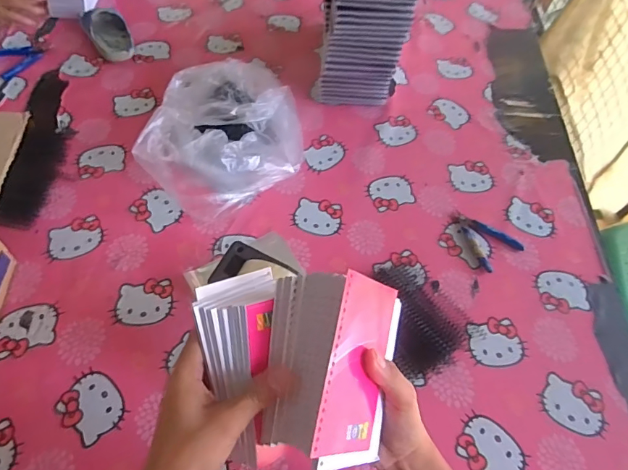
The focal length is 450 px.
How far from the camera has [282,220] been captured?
75.8 cm

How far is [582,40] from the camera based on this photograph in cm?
203.7

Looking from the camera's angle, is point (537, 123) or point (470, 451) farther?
point (537, 123)

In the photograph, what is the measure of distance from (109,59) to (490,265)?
0.844 m

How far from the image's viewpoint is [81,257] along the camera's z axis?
69.8 centimetres

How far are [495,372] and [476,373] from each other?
28 mm

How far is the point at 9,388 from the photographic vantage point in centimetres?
57.8

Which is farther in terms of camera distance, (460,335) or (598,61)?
(598,61)

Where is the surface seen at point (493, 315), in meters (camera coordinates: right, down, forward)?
(0.275, 0.124, 0.692)

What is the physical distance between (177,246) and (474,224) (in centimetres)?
49.9

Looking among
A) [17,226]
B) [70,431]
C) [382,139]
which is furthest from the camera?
[382,139]

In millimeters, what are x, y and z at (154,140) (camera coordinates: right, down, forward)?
(-265, -157, 750)

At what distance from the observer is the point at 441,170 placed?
2.805 ft

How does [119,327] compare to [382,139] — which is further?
[382,139]

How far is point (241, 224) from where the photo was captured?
0.743 metres

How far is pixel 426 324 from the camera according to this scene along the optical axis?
638mm

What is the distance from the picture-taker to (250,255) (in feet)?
1.967

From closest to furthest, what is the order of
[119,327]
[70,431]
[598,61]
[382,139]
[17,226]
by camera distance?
[70,431], [119,327], [17,226], [382,139], [598,61]

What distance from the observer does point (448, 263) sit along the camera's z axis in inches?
29.14

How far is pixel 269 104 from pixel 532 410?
2.016 ft

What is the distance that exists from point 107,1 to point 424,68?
30.89 inches

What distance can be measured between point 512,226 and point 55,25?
1049 millimetres

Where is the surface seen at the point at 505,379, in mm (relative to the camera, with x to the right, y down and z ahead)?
(272, 206, 639)
